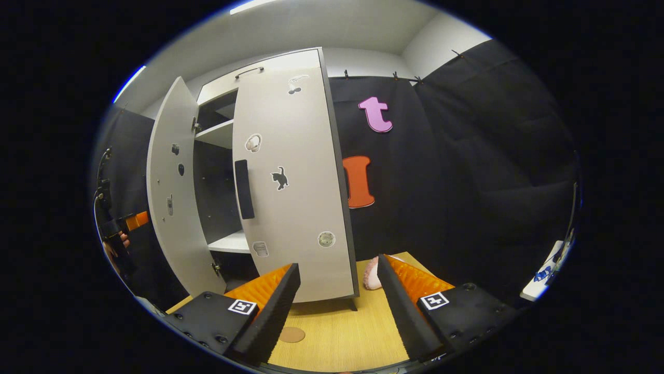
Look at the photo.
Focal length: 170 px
Range to the spot at pixel column 209, row 267 in millimeters? ~445 millimeters
Range to the spot at pixel column 329, row 226 in millimeters? ~384 millimeters
Range to the spot at pixel column 262, row 236 in millimeters? ~371 millimeters
Range to the spot at pixel column 414, row 216 in millimeters? ~910 millimeters
Range to the spot at pixel column 339, row 264 in millimeters? ~390 millimeters
Range to the spot at pixel column 239, row 84 in millimeters? ~382 millimeters
From this vantage point, how far off is the spot at pixel column 308, row 228 in millimeters? ~380 millimeters
How far off is the spot at pixel column 414, row 216 from the spot at pixel column 308, row 228 in millimeters? ~770 millimeters
